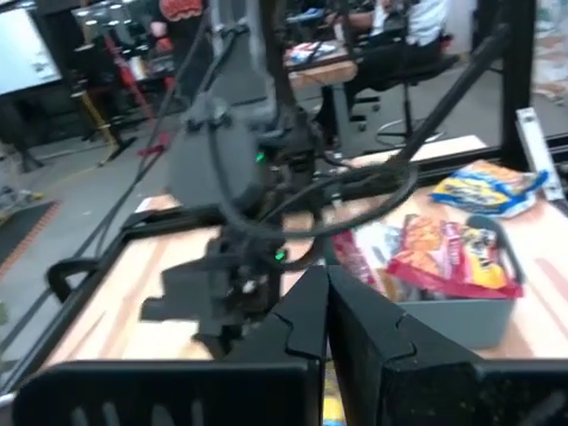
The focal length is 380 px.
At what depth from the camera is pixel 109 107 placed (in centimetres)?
463.9

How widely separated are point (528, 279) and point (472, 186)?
187 mm

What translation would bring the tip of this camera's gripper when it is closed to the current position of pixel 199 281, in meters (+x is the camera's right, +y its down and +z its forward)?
(-0.071, 0.028, 0.163)

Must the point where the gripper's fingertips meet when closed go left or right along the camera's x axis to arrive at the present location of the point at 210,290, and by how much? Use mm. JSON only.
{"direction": "left", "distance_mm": 63}

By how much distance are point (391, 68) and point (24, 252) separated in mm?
2820

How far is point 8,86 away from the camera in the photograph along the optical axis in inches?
184.84

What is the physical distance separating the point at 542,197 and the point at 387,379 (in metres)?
0.646

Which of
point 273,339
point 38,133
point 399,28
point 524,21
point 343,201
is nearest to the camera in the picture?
point 273,339

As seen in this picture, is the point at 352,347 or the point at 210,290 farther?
the point at 210,290

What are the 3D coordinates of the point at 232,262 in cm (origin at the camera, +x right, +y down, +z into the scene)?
(-3.7, 3.5, 27.4)

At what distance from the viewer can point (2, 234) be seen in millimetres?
3227

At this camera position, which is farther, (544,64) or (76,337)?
(544,64)

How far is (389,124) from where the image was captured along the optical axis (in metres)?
3.107

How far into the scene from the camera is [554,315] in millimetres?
394

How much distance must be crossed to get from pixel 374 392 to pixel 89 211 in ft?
11.652

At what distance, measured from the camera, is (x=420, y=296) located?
0.359 meters

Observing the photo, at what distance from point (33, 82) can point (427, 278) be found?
18.431ft

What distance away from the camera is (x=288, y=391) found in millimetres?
35

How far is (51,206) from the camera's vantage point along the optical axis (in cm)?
355.7

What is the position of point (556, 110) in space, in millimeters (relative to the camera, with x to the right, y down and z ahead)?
(2171, -815, 2998)

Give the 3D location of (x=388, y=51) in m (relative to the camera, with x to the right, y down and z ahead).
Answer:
(0.563, -0.867, 2.049)

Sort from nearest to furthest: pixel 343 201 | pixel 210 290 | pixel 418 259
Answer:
pixel 210 290, pixel 418 259, pixel 343 201

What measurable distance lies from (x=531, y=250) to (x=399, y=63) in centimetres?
188.7

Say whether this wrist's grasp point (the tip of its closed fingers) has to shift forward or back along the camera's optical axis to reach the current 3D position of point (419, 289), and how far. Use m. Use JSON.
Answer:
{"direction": "forward", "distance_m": 0.248}

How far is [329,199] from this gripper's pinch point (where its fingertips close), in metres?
0.596

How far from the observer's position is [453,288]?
342 mm
